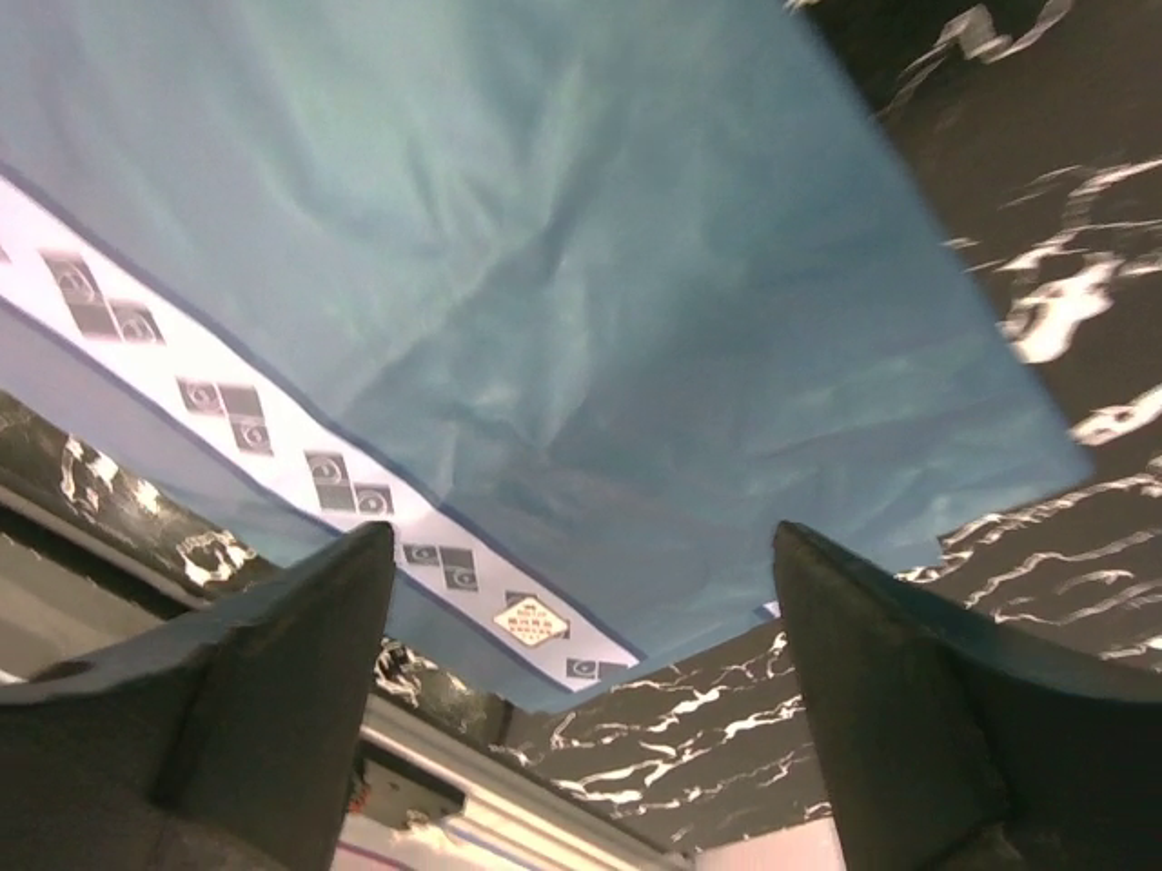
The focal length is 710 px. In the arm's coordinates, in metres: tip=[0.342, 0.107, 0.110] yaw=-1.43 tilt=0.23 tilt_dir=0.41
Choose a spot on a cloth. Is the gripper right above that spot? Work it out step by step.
Cloth: pixel (574, 289)
Going straight down, the gripper lands at: (601, 309)
Gap right in the image ≈ -0.008 m
Gap up in the image ≈ 0.007 m
Image right, in the arm's axes = (cos(yaw), sin(yaw)) = (cos(-1.43), sin(-1.43)) = (0.140, -0.990)
Image up, in the arm's axes = (-sin(yaw), cos(yaw)) = (0.990, 0.140)
Move = gap right × image right + gap up × image up = -0.008 × (0.140, -0.990) + 0.007 × (0.990, 0.140) = (0.006, 0.009) m
Goal = tip + move = (0.342, 0.107) + (0.006, 0.009) = (0.348, 0.116) m
Length of the move = √(0.006² + 0.009²) = 0.011 m
Lined up (within 0.02 m)? 0.011 < 0.02, so yes
